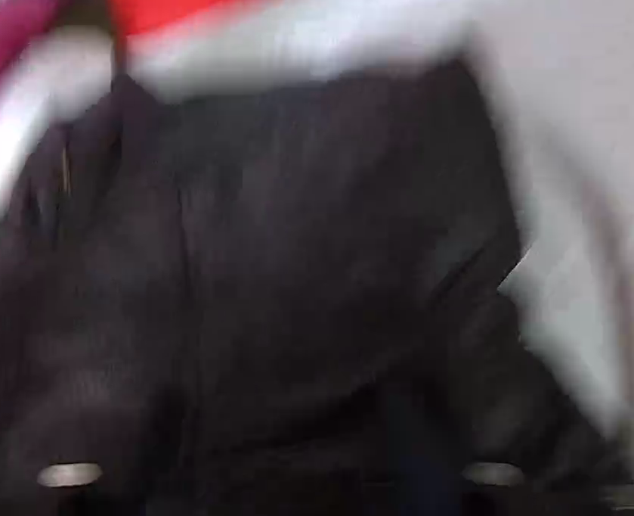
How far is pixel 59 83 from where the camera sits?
0.455 meters

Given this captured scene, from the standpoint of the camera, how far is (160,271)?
0.206 meters

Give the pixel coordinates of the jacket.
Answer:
(267, 259)

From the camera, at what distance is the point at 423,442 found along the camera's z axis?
0.306ft

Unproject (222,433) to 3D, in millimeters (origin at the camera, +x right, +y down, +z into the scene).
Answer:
(-30, 58, 144)

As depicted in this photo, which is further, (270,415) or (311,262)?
(311,262)

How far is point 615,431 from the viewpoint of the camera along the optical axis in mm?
135

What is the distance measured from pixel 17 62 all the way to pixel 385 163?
549 millimetres

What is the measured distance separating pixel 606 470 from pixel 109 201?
29.9 cm

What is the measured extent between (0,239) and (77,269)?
0.163 metres

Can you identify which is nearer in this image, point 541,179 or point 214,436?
point 214,436

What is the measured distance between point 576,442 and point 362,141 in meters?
0.146

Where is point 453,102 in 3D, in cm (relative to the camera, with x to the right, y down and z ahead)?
(6.0, -6.6, 18.8)

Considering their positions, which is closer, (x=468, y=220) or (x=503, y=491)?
(x=503, y=491)

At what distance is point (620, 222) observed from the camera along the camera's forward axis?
0.587ft

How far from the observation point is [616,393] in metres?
0.142

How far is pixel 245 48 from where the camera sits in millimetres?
401

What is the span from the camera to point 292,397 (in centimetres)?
14.5
